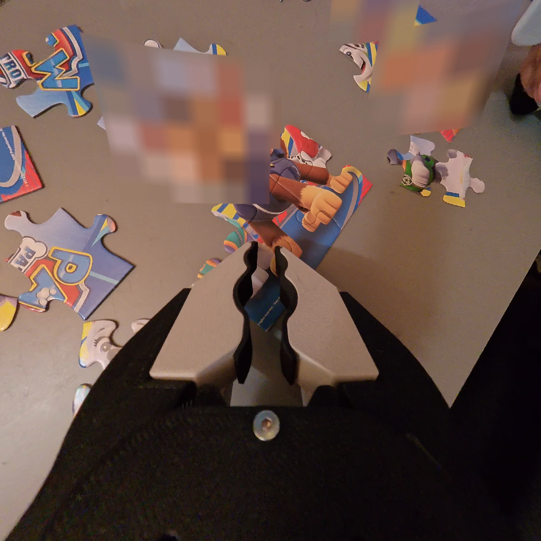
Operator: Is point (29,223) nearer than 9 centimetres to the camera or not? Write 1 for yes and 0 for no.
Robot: 0
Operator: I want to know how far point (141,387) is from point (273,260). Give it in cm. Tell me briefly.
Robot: Estimated: 10.9 centimetres.
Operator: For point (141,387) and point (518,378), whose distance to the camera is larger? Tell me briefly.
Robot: Point (518,378).
